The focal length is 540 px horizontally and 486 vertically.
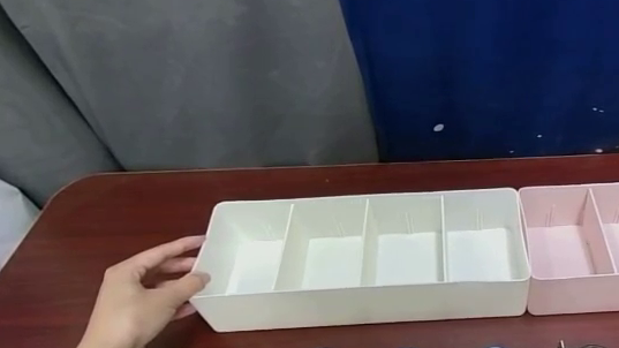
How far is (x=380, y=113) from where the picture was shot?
0.597m

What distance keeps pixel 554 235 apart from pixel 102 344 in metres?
0.394

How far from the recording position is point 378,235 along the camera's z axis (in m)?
0.560

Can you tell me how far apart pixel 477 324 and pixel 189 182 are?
1.320 feet

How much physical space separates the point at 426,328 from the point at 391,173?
22.4 cm

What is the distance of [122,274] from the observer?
475mm

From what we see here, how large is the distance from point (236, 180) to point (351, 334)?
278 mm

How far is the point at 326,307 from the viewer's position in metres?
0.509

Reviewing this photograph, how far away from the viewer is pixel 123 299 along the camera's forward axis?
45.7cm

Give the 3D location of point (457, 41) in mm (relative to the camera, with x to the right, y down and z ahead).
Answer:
(138, -142, 510)

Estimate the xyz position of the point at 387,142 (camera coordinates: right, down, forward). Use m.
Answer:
(0.086, -0.041, 0.629)

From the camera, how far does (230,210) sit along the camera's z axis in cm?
54.7

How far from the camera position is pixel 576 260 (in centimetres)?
48.2

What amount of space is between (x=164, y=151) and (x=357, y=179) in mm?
228

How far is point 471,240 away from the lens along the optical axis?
1.727 feet

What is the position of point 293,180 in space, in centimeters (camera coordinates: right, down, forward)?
(-1.7, 0.9, 67.0)

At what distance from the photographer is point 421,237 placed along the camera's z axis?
548 mm
